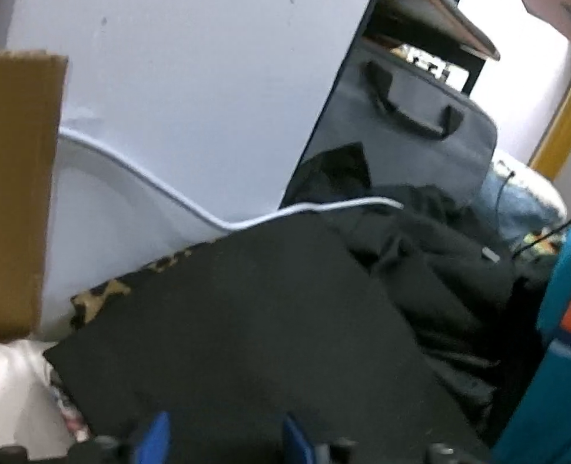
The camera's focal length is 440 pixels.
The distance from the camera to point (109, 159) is 26 cm.
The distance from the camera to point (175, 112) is 27 cm.
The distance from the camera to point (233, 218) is 35 cm.
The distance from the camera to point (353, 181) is 59 cm.
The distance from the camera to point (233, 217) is 35 cm.
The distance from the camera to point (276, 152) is 34 cm.
